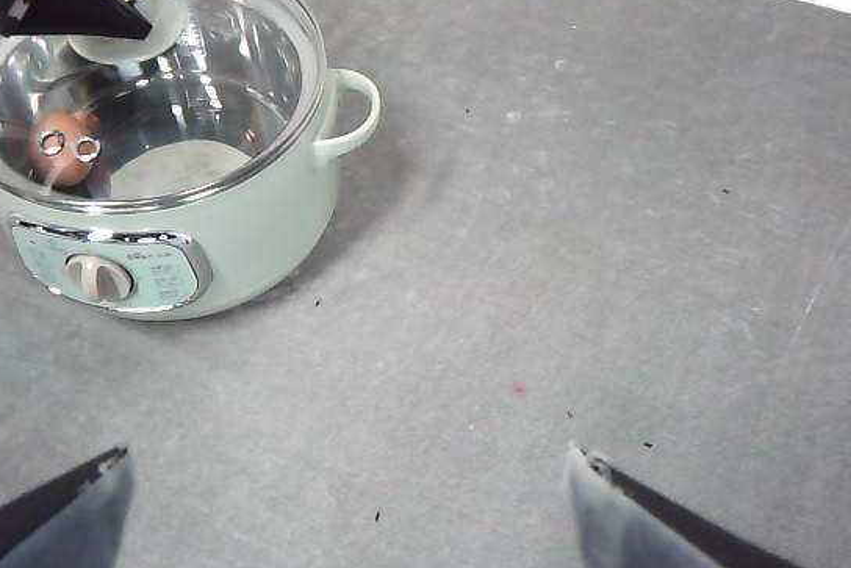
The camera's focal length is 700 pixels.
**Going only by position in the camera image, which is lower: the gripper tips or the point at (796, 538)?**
The point at (796, 538) is lower in the camera image.

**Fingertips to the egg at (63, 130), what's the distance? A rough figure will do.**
Distance from the claw tips to the egg at (63, 130) is estimated at 449 mm.

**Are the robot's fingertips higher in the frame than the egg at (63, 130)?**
No.

